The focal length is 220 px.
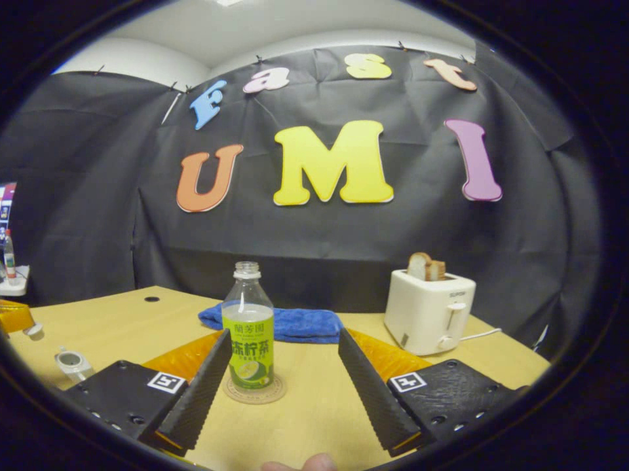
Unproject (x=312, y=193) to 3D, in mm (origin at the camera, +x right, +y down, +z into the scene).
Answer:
(-4, -147, 658)

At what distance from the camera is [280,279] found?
0.662 m

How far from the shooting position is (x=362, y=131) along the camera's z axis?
630 mm

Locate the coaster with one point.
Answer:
[255, 395]

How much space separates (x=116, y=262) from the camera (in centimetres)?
62.4

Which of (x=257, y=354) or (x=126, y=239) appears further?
(x=126, y=239)

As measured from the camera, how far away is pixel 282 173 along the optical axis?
0.684m

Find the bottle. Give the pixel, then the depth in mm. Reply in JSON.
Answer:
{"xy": [248, 327], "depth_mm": 190}

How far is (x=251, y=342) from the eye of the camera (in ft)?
0.629

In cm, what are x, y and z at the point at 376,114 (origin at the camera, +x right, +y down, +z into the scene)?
(22.9, -47.8, 61.8)

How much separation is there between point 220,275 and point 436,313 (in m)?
0.664

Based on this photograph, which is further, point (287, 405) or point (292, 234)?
point (292, 234)

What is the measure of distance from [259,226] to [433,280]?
53.6cm

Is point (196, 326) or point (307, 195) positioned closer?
point (196, 326)

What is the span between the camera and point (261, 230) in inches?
26.85

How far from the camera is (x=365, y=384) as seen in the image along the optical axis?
0.250ft

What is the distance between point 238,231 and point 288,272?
23.3 cm

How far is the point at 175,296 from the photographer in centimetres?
62.0

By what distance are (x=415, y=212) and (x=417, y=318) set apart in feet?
1.192
